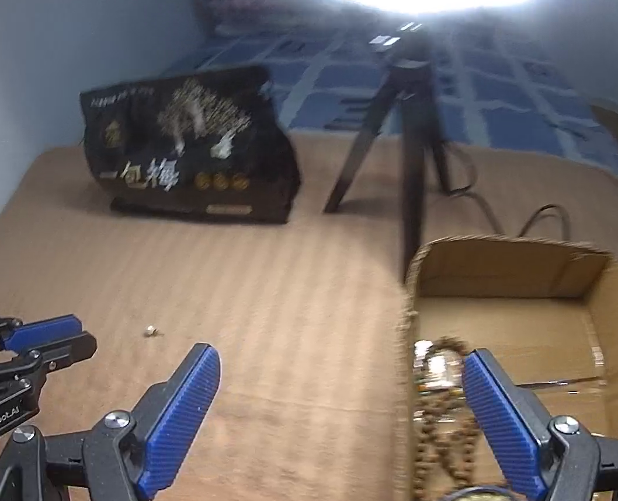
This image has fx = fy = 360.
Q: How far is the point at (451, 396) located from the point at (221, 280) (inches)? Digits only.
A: 8.3
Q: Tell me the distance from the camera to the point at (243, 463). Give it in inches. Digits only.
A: 8.2
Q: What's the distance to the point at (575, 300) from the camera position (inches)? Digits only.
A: 9.5
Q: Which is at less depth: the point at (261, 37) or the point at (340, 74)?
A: point at (340, 74)
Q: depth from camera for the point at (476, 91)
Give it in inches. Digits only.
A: 21.1
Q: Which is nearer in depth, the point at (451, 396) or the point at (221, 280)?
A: point at (451, 396)
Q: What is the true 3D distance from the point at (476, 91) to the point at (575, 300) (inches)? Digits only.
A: 17.4
